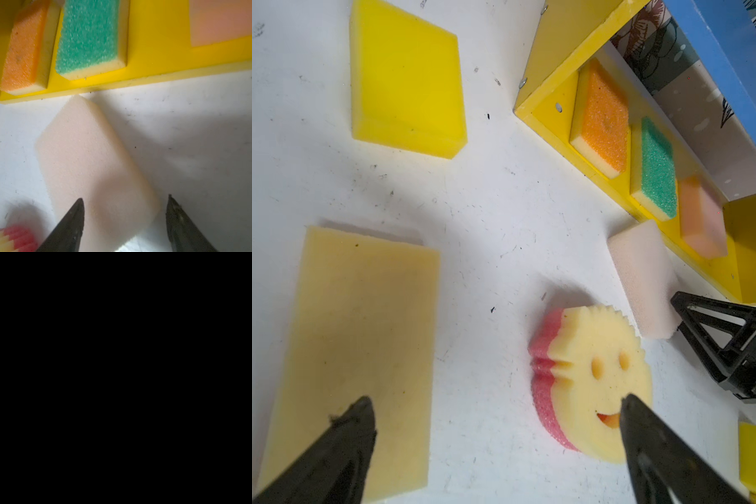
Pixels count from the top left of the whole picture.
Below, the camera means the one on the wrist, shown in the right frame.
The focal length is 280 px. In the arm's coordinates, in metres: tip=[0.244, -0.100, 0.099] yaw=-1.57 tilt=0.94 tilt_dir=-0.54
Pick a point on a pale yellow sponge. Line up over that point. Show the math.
Pale yellow sponge: at (356, 341)
Spot straight below the gripper: (415, 384)
Gap right in the picture ~ -0.031 m
Gap up in the picture ~ 0.021 m
Picture right, in the arm's axes = (cos(yaw), sin(yaw)) = (cos(-1.57), sin(-1.57)) = (0.001, -1.000)
Picture up, in the arm's axes = (-sin(yaw), cos(yaw)) = (1.000, 0.001)
Move = gap right * picture right + gap up * picture up = -0.031 * (0.001, -1.000) + 0.021 * (1.000, 0.001) = (0.021, 0.031) m
Goal = tip + move = (0.244, -0.100) + (0.021, 0.031) = (0.265, -0.069) m
Length of the move = sqrt(0.021**2 + 0.031**2) = 0.037 m
Lined up before moving (within 0.02 m)? 0.037 >= 0.02, so no
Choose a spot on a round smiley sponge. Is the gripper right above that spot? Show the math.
Round smiley sponge: at (596, 375)
Spot straight below the gripper: (415, 384)
Gap right in the picture ~ 0.133 m
Gap up in the picture ~ -0.003 m
Picture right, in the arm's axes = (cos(yaw), sin(yaw)) = (cos(-1.57), sin(-1.57)) = (0.001, -1.000)
Picture up, in the arm's axes = (-sin(yaw), cos(yaw)) = (1.000, 0.001)
Move = gap right * picture right + gap up * picture up = 0.133 * (0.001, -1.000) + (-0.003) * (1.000, 0.001) = (-0.003, -0.133) m
Goal = tip + move = (0.244, -0.100) + (-0.003, -0.133) = (0.241, -0.233) m
Length of the move = sqrt((-0.003)**2 + (-0.133)**2) = 0.133 m
Lined up (within 0.02 m)? 0.133 >= 0.02, so no
